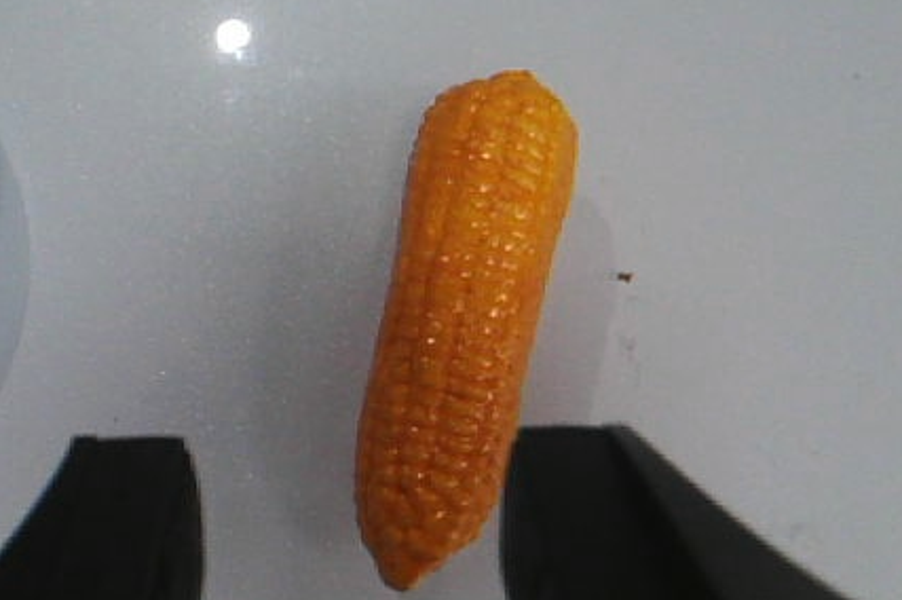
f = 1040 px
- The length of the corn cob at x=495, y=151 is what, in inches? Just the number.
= 5.3
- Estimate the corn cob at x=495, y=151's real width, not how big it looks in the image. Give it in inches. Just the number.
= 1.5
